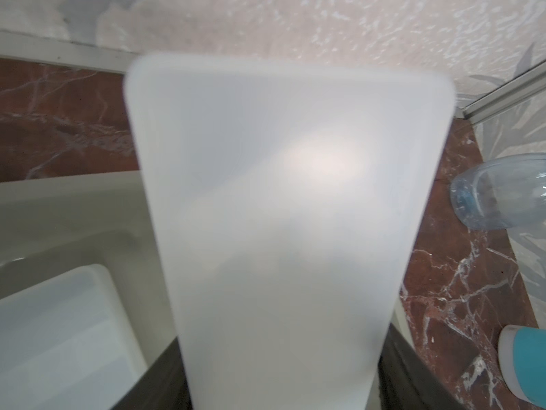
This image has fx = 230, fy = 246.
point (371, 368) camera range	7cm.
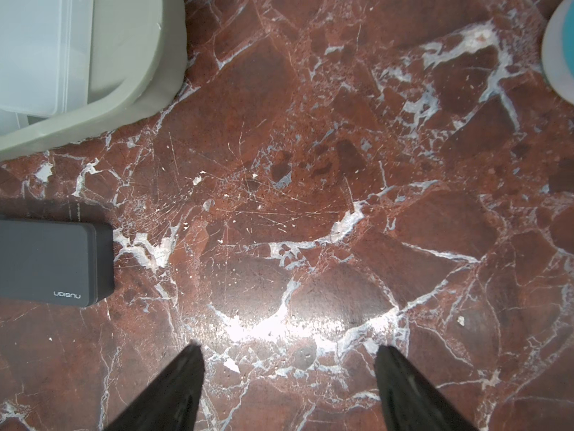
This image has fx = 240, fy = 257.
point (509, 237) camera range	18cm.
